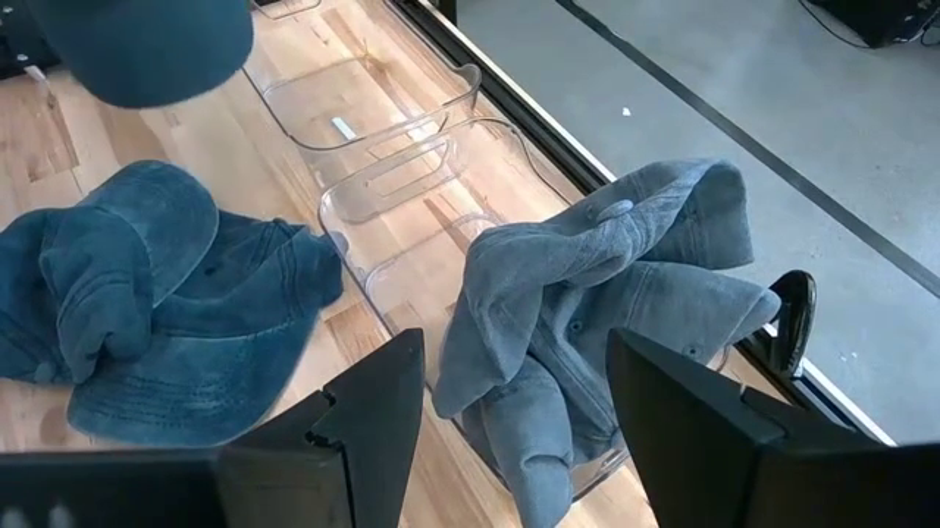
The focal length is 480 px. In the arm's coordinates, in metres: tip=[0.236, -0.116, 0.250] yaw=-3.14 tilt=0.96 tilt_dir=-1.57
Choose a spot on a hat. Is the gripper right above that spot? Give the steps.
Hat: pixel (184, 398)
Spot straight below the gripper: (503, 465)
Gap right in the picture ≈ -0.213 m
Gap up in the picture ≈ 0.059 m
Picture right, in the arm's axes = (cos(yaw), sin(yaw)) = (cos(-3.14), sin(-3.14)) = (-1.000, -0.002)
Picture up, in the arm's axes = (-sin(yaw), cos(yaw)) = (0.002, -1.000)
Move = gap right × picture right + gap up × picture up = -0.213 × (-1.000, -0.002) + 0.059 × (0.002, -1.000) = (0.213, -0.059) m
Target = tip + move = (0.236, -0.116) + (0.213, -0.059) = (0.449, -0.175) m
Distance to move = √(0.213² + (-0.059)²) = 0.221 m
Lined up (within 0.02 m)? 0.221 ≥ 0.02, so no
